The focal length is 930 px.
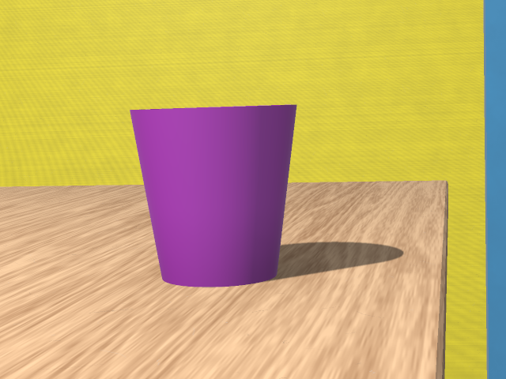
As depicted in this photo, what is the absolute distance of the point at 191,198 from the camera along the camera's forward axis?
0.453 metres

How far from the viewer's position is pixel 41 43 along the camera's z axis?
304.3cm

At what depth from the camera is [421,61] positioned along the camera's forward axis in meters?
2.932

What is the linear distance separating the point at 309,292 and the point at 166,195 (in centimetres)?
8.5

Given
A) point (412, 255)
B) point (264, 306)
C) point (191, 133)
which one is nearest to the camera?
point (264, 306)

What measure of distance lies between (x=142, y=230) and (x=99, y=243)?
0.065 metres

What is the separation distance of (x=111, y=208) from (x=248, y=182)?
403 millimetres

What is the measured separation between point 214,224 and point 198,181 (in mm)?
23

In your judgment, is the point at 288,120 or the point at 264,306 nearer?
the point at 264,306

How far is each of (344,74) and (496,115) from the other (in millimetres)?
1552

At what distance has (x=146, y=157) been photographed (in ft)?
1.524

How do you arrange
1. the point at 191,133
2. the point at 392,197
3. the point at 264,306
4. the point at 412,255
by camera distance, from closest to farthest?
the point at 264,306, the point at 191,133, the point at 412,255, the point at 392,197

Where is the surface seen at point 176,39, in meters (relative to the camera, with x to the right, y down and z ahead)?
(-0.246, -0.482, 2.999)

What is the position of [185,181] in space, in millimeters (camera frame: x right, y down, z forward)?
(-33, -4, 451)

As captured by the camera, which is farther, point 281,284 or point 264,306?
point 281,284

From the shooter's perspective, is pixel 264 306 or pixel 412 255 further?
pixel 412 255

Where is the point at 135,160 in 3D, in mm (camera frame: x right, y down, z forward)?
(-384, -94, 3050)

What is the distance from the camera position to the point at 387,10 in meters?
2.927

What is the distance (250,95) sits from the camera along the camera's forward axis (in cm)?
299.4

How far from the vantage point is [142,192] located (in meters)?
0.988

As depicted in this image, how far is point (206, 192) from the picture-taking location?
450 millimetres

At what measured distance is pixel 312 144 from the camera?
9.808 feet

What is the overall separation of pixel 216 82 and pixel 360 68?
46.5 centimetres
